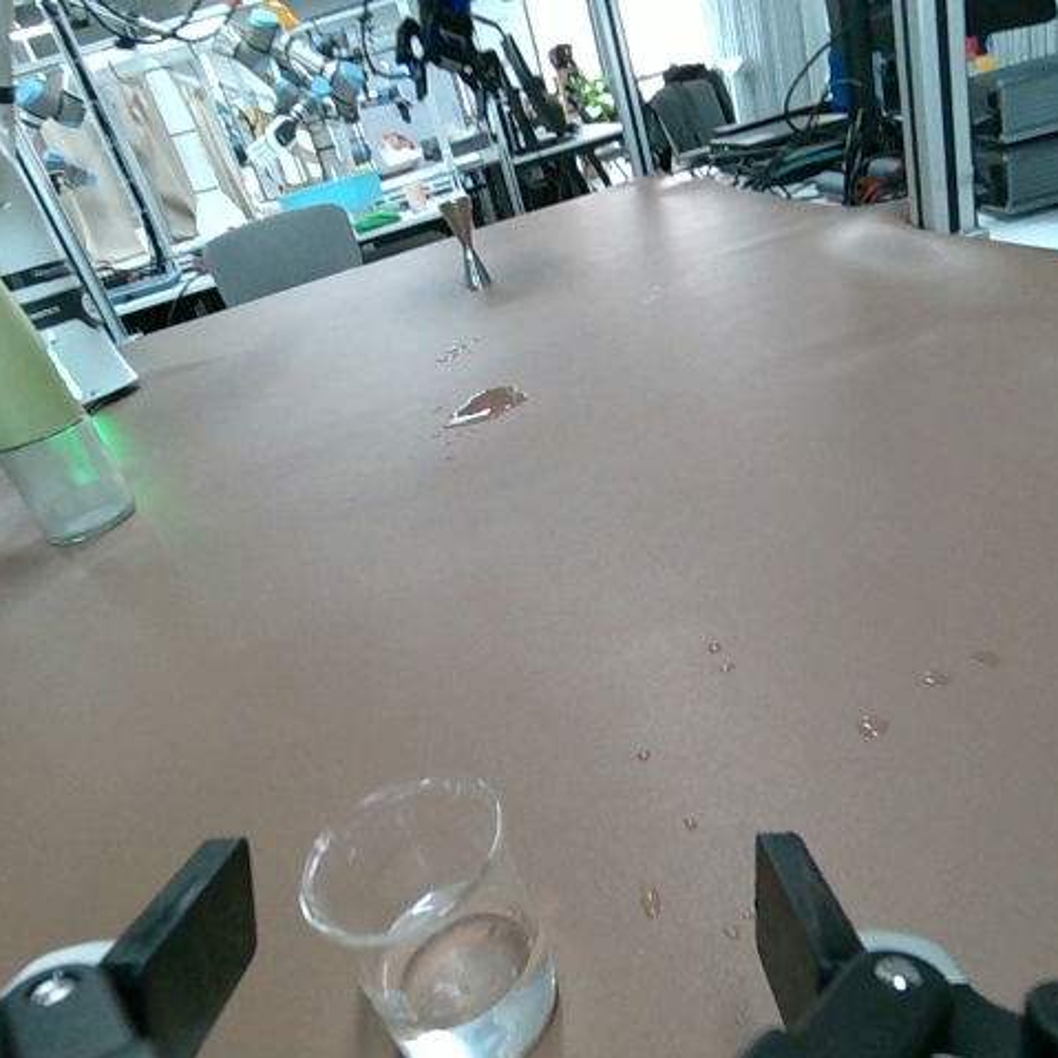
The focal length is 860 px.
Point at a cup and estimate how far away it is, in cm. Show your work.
Position in the image: (414, 884)
Opposite edges: (354, 956), (526, 899)
Span in pixels = √((526 − 354)² + (956 − 899)²) = 181 px
Actual span ≈ 5.0 cm
Distance = focal length × actual span / span in pixels = 860 × 5.0 / 181 = 23.8 cm
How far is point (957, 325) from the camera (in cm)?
56.6
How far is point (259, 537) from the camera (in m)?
0.577
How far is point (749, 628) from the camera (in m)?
0.342
